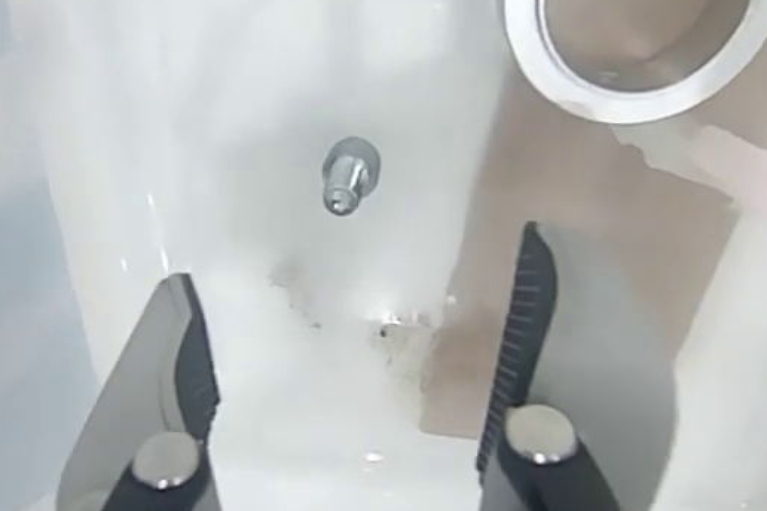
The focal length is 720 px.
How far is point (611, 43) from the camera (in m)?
0.14
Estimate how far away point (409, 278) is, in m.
0.18
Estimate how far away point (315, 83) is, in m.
0.15
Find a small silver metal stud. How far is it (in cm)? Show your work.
Position in the image: (350, 174)
Opposite edges: (350, 137), (350, 214)
Apparent size = 214 - 137 = 77 px
Actual size ≈ 1.7 cm
Distance = focal length · actual size / apparent size = 720 · 1.7 / 77 = 15.9 cm
